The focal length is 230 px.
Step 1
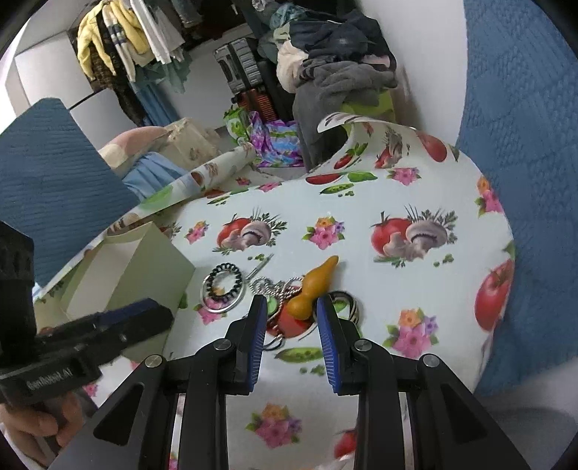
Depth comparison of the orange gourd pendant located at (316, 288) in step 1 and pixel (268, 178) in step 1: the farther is pixel (268, 178) in step 1.
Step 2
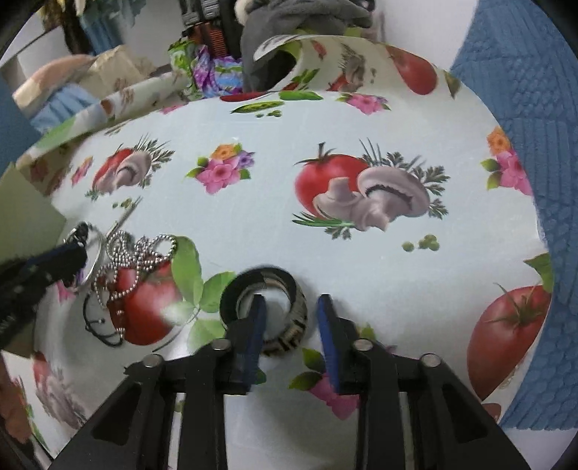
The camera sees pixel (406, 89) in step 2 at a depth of 188 mm.
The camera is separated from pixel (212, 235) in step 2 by 150 mm.
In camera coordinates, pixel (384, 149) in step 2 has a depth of 172 mm.
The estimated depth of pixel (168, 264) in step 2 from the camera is 140 mm.
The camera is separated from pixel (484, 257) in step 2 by 95 mm.
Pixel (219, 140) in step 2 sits 194 mm from the camera.
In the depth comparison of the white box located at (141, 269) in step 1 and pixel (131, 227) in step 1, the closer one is the white box located at (141, 269) in step 1.
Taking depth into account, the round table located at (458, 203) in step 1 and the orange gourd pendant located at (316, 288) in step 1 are 209 mm apart.
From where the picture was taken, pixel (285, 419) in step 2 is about 94 mm away.
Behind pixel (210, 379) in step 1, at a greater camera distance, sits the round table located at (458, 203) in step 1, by 171 mm.
